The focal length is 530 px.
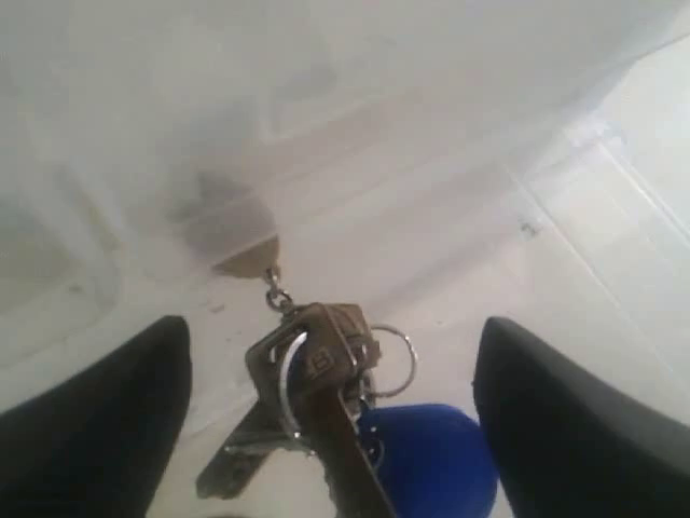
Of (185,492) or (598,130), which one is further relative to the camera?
(598,130)

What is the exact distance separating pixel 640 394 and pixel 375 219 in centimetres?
13.5

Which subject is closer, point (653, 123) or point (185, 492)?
point (185, 492)

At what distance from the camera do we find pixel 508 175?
0.881ft

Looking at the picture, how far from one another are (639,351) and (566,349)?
0.03 metres

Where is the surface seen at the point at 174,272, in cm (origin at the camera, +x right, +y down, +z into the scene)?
(-7.5, 1.7, 23.5)

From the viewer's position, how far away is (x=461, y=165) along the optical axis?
0.27 meters

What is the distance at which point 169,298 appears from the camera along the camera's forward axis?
23.0 centimetres

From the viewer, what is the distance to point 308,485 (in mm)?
205

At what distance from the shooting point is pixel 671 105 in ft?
0.97

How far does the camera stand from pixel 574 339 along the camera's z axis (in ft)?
0.77

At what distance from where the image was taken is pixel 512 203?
10.32 inches

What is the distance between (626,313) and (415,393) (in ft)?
0.34

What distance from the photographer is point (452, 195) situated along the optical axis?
0.26 metres

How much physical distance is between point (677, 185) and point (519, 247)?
95 millimetres

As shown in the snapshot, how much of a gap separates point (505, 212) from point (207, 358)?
0.15 metres

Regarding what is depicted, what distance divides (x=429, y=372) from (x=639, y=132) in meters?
0.18

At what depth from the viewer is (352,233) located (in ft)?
0.81

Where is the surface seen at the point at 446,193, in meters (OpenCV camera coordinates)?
(0.051, -0.020, 0.261)

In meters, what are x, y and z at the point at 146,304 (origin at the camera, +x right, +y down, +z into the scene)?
(-0.084, 0.030, 0.228)
